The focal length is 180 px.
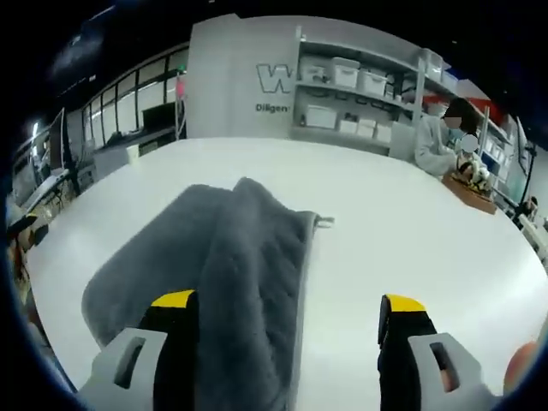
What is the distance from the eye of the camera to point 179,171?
508 millimetres

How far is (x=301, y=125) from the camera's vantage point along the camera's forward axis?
6.815 feet

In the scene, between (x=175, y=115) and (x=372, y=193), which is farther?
(x=175, y=115)

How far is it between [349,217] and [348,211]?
0.064 feet

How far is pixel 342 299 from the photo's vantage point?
195mm

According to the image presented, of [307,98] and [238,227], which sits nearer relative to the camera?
[238,227]

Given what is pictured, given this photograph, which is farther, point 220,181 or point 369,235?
point 220,181

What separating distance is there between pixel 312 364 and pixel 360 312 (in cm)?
8.5

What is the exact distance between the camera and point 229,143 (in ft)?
2.803

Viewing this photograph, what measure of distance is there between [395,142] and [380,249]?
1.317 meters

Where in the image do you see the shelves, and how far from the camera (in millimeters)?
(360, 103), 2084 millimeters

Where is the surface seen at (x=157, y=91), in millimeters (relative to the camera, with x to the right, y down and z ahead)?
(-2643, -2542, 2375)

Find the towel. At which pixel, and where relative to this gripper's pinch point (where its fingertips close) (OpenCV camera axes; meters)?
[223,266], offset (-0.075, 0.000, 0.048)

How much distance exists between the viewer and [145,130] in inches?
80.98

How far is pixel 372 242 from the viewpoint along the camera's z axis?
0.936ft

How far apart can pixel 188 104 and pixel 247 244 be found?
2.836m

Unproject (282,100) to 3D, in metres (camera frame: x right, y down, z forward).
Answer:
(-0.038, -1.605, 2.207)

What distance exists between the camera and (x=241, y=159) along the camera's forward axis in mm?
618

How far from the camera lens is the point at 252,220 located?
260mm
